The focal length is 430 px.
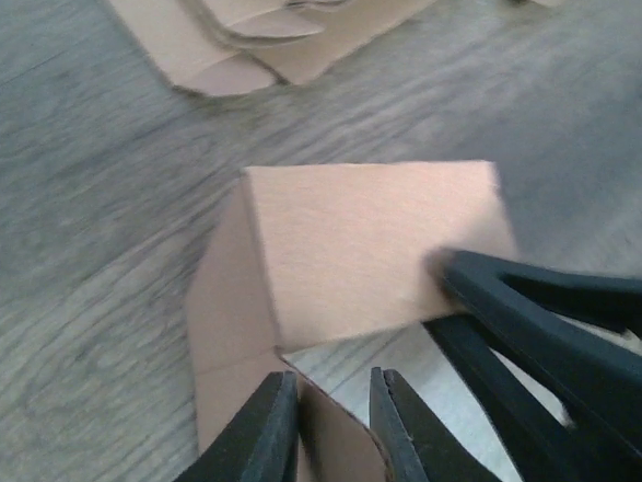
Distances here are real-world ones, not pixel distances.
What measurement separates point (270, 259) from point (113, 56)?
0.884 feet

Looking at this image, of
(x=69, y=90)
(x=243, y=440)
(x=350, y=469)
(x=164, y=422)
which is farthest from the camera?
(x=69, y=90)

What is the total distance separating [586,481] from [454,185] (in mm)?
90

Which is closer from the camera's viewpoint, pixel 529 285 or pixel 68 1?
pixel 529 285

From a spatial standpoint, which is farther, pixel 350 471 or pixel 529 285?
pixel 529 285

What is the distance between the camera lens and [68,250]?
0.916ft

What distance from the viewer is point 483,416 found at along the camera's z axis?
322 millimetres

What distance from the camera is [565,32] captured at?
1.333 ft

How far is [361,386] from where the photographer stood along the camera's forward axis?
0.307m

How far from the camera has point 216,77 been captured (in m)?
0.308

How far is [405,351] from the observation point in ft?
1.044

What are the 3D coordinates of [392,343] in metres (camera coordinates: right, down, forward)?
(0.053, 0.076, 0.317)

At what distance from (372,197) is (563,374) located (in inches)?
2.75

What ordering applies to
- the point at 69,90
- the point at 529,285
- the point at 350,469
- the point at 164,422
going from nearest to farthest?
the point at 350,469
the point at 529,285
the point at 164,422
the point at 69,90

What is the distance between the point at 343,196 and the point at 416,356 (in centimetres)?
22.4

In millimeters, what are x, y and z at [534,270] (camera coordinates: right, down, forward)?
(65, 9, 128)

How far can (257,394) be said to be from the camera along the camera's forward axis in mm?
79

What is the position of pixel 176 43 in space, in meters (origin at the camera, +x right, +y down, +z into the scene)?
(-0.106, -0.144, 0.313)

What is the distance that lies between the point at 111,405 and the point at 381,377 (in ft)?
0.806

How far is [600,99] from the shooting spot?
1.319 ft

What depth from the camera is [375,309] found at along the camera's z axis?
0.120 m

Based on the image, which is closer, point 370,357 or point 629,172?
point 370,357

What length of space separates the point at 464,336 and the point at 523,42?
372mm
